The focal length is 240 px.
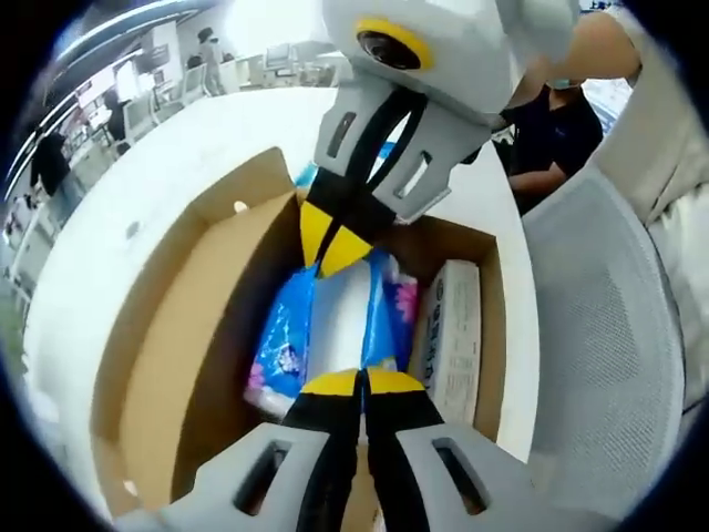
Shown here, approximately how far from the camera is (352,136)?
0.107 meters

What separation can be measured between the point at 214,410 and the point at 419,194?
6.47 inches

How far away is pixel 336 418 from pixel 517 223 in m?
0.355

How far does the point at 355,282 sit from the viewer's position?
0.518 feet

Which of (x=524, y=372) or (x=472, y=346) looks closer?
(x=472, y=346)

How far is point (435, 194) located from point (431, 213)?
19.2 cm

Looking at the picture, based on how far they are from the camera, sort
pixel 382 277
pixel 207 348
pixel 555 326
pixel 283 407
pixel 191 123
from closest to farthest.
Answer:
pixel 207 348
pixel 283 407
pixel 382 277
pixel 555 326
pixel 191 123

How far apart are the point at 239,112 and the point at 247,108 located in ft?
0.115

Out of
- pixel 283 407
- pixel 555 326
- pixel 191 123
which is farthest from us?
pixel 191 123

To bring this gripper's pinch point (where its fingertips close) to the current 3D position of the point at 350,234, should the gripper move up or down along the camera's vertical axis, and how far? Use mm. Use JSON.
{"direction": "up", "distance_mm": 66}

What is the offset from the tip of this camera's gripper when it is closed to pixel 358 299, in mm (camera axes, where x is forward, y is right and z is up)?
(28, 0, 27)

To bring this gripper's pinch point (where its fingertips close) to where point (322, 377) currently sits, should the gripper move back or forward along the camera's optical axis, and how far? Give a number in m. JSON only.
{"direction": "back", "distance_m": 0.031}

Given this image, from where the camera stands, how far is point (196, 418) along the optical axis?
80mm

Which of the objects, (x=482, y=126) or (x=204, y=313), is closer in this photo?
(x=482, y=126)

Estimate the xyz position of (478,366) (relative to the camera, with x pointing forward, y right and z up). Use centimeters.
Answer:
(12.2, 7.1, -6.3)

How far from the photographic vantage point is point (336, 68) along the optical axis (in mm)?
1633

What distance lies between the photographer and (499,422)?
8.3 centimetres

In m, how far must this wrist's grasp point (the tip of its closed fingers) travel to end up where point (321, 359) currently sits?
0.024

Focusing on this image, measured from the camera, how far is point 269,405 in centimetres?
11.8

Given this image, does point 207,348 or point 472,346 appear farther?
point 472,346

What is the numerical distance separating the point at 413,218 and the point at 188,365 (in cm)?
14.4

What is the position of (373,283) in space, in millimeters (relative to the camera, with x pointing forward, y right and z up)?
(154, 7, -13)

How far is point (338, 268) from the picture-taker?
0.138 meters

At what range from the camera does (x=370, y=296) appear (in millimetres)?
151

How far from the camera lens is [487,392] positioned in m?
0.105

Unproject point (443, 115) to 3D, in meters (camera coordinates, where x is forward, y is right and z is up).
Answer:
(0.085, 0.036, 0.067)

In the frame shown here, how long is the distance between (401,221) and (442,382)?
0.310ft
